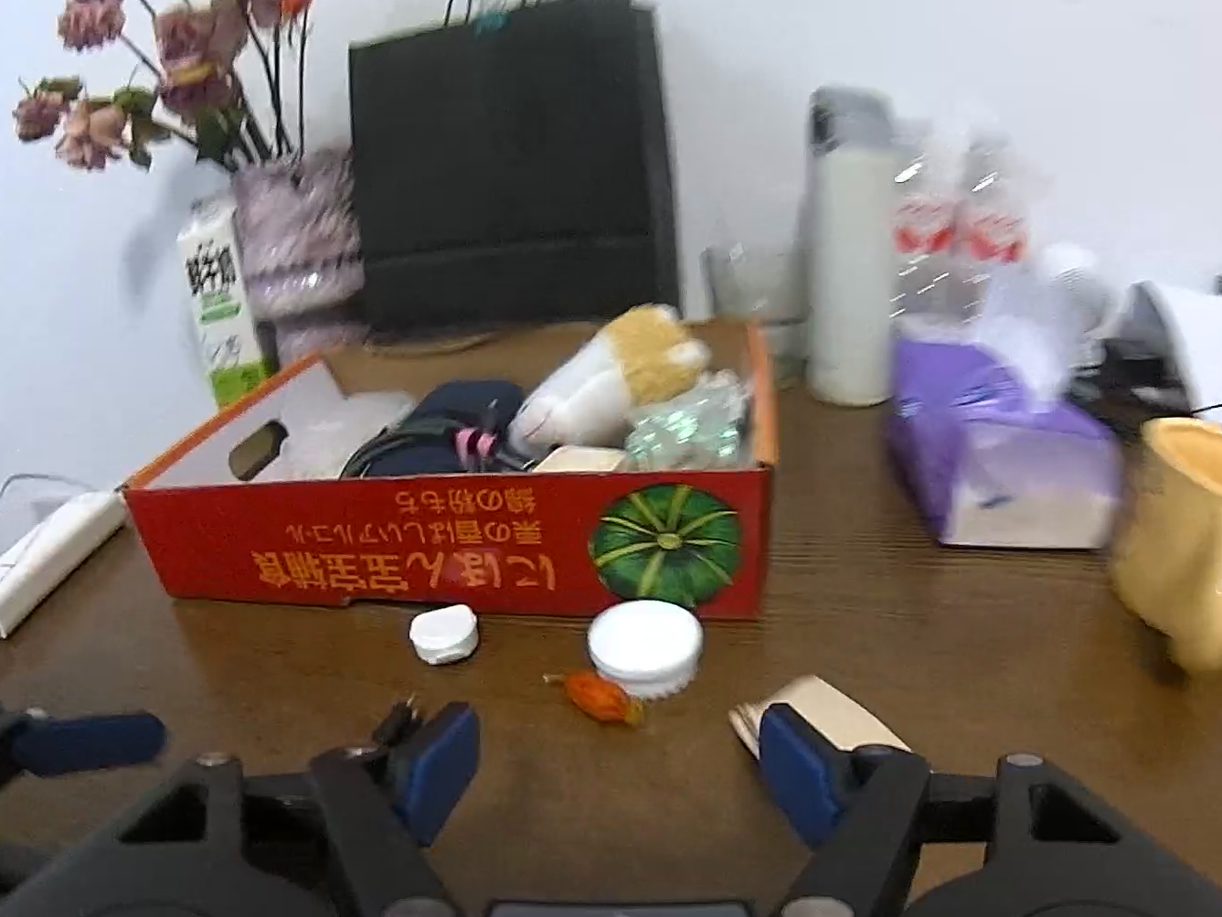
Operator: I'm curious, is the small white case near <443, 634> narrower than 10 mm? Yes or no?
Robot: no
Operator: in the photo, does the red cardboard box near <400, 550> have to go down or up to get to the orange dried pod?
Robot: down
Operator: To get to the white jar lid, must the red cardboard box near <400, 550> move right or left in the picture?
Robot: right
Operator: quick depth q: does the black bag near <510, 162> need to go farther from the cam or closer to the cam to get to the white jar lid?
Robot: closer
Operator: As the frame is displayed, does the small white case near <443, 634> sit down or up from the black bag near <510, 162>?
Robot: down
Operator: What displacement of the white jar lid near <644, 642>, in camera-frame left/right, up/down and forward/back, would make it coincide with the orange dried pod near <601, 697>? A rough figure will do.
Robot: 15 mm left, 18 mm down, 12 mm back
